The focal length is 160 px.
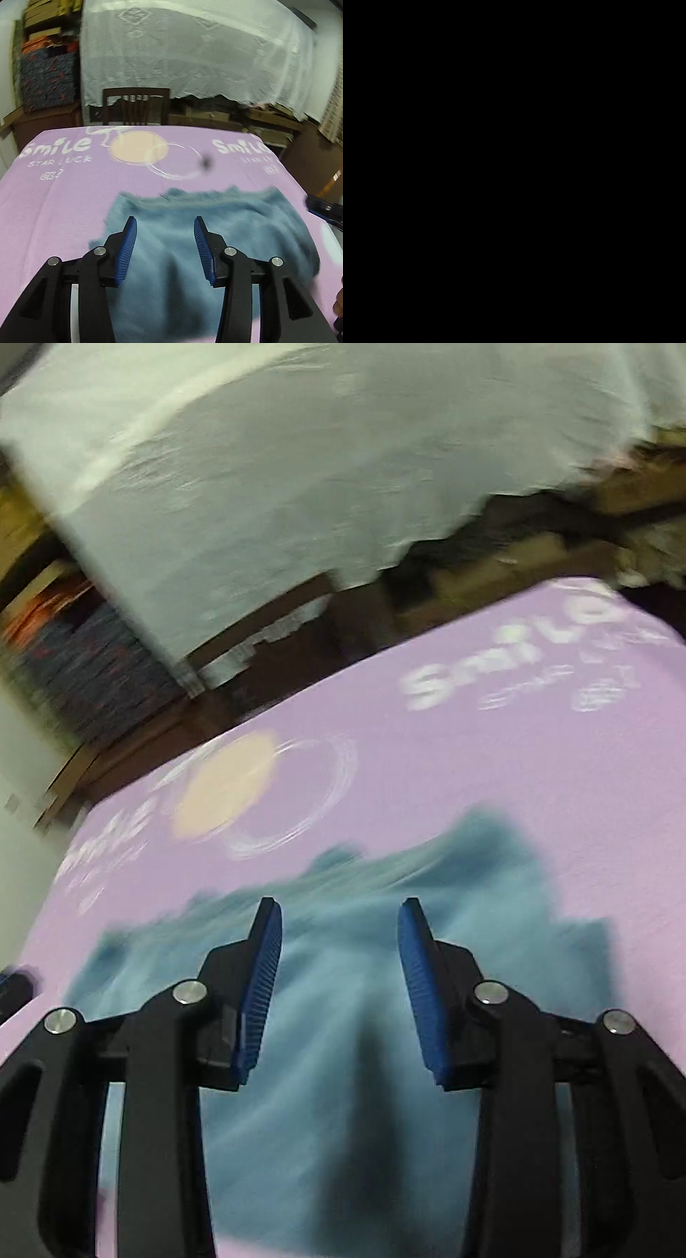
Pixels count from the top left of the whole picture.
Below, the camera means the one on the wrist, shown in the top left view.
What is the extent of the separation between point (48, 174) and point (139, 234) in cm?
26.8

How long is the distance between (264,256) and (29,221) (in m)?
0.39

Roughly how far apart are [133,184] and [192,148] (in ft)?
0.71

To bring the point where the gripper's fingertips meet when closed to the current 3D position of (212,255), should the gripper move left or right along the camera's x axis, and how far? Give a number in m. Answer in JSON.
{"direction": "right", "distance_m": 0.026}

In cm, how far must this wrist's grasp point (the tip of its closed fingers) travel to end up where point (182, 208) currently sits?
11.3

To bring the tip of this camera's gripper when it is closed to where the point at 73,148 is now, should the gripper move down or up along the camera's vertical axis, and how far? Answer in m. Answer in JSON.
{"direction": "up", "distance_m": 0.109}

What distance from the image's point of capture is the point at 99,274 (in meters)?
0.06

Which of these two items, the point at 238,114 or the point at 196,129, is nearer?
the point at 196,129

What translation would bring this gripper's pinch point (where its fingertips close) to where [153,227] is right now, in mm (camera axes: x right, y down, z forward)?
(-19, 35, 83)

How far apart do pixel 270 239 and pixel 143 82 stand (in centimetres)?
96.8

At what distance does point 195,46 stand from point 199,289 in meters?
1.11

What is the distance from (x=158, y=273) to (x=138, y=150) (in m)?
0.31

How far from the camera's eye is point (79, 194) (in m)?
0.27

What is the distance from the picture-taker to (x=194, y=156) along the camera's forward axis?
429 millimetres

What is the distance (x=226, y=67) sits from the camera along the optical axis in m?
0.89

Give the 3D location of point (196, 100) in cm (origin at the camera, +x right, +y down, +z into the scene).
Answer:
(17.4, -49.7, 104.9)

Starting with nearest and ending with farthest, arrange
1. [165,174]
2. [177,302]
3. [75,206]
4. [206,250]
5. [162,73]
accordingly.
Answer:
[206,250] < [177,302] < [75,206] < [165,174] < [162,73]

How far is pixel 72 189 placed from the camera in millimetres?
278

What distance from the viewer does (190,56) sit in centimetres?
81.2

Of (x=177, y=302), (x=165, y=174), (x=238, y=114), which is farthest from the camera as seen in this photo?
(x=238, y=114)

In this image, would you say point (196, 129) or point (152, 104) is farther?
point (152, 104)

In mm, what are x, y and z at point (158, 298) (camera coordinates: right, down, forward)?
(-13, 134, 133)

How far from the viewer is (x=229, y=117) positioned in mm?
1186

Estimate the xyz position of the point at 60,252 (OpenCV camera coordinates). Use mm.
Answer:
(-163, 117, 175)

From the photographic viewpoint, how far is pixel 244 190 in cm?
35.2

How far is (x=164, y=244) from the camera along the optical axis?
19.6 centimetres

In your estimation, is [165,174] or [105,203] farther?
[165,174]
